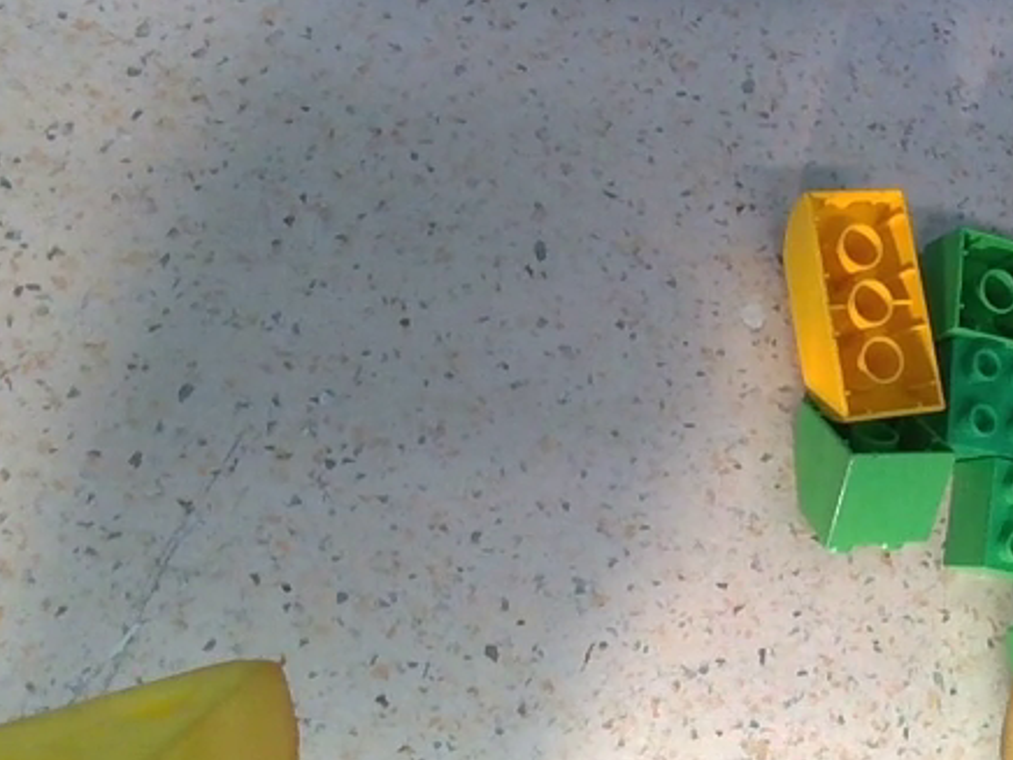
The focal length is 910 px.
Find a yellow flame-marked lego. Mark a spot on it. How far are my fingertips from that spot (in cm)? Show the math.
Where the fingertips would meet: pixel (646, 714), depth ≈ 9.3 cm
Yellow flame-marked lego: pixel (870, 366), depth ≈ 25.0 cm
Ahead = object depth − fingertip depth = 25.0 − 9.3 = 15.7 cm
Right of the fingertips ≈ 6.4 cm
Down from the fingertips ≈ -3.9 cm
Total distance = √(ahead² + right² + down²) = √(15.7² + 6.4² + (-3.9)²) = 17.4 cm
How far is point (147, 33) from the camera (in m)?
0.226
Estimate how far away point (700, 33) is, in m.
0.272
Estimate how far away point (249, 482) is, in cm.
21.5
